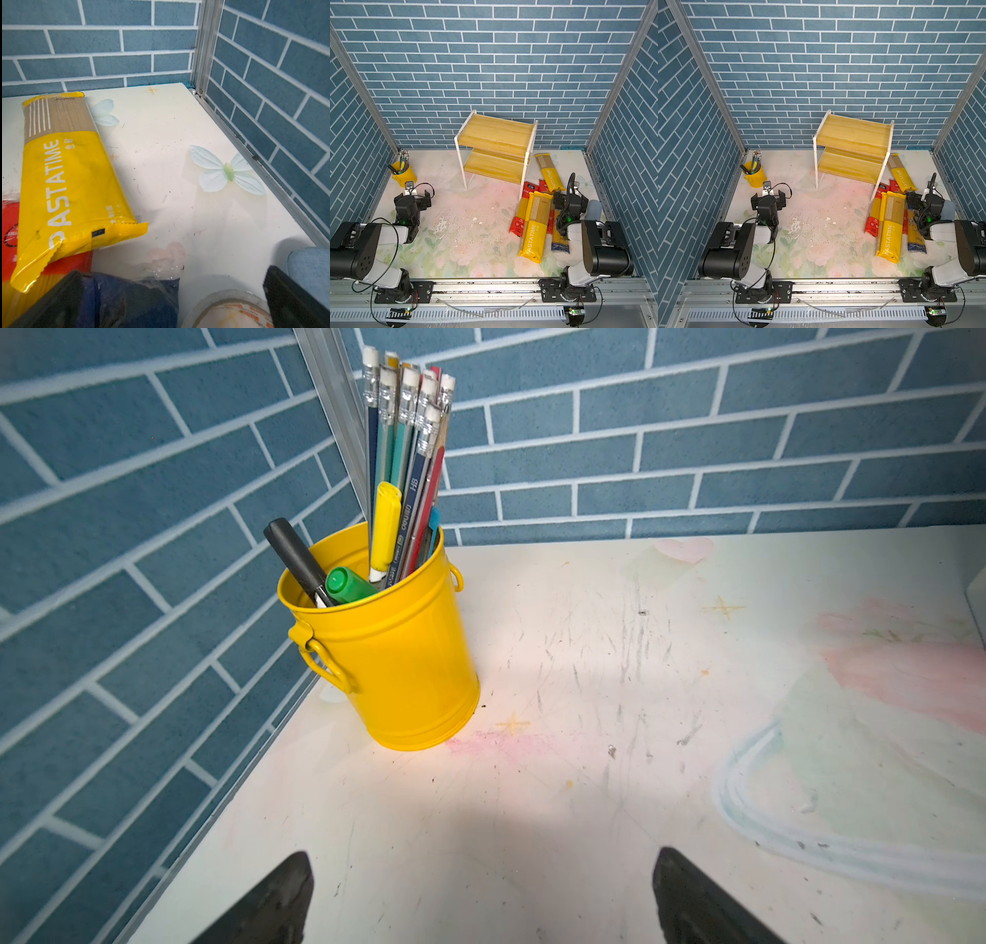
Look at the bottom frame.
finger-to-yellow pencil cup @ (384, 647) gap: 11.8 cm
